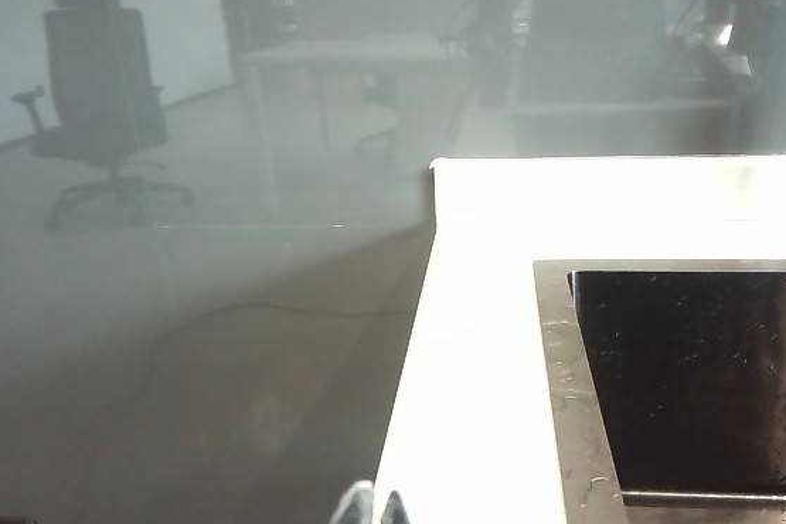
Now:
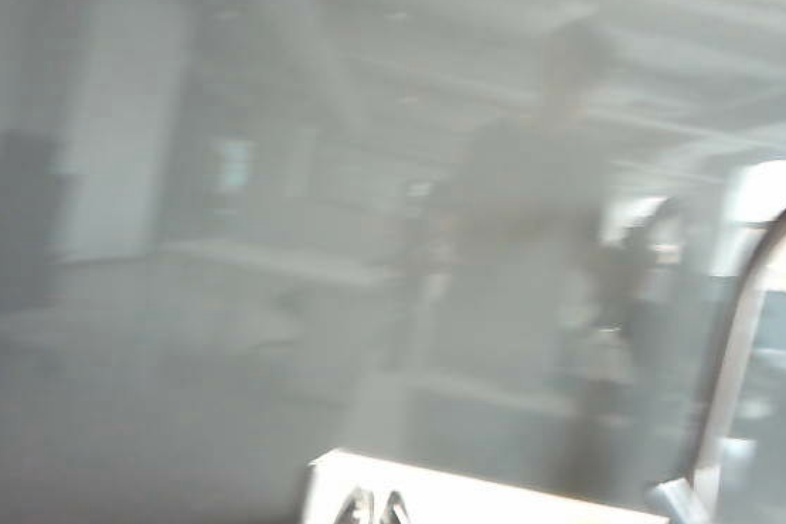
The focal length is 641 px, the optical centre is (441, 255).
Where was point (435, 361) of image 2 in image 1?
[532, 33]
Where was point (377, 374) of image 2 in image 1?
[471, 62]
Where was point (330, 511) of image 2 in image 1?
[454, 212]
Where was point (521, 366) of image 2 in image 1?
[633, 14]
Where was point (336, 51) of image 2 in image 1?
out of view
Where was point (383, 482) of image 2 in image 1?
[500, 173]
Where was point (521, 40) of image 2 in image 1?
out of view
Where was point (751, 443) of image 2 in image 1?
out of view
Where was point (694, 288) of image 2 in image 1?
out of view
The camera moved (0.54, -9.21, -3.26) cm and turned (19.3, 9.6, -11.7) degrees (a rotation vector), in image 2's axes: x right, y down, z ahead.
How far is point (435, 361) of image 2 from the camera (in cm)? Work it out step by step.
In image 1: (532, 33)
Lens distortion: small
With the camera's turn undone = (532, 33) rotated by (-19.3, -9.6, 11.7) degrees = (441, 268)
Parallax in y = 268 - 361 = -93 px
Pixels from centre = 268 - 255 = 13 px
Depth = (focal length * move down - pixels from centre * move ahead) / parallax = (641 * (-9.21) - 13 * (-3.26)) / (-93) = (-5903.61 - (-42.38)) / (-93) = -5861.23 / (-93) = 63.0 cm
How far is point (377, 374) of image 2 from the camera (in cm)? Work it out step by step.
In image 1: (471, 62)
Lens distortion: small
With the camera's turn undone = (471, 62) rotated by (-19.3, -9.6, 11.7) degrees = (379, 281)
Parallax in y = 281 - 374 = -93 px
Pixels from centre = 281 - 255 = 26 px
Depth = (focal length * move down - pixels from centre * move ahead) / parallax = (641 * (-9.21) - 26 * (-3.26)) / (-93) = (-5903.61 - (-84.76)) / (-93) = -5818.85 / (-93) = 62.6 cm
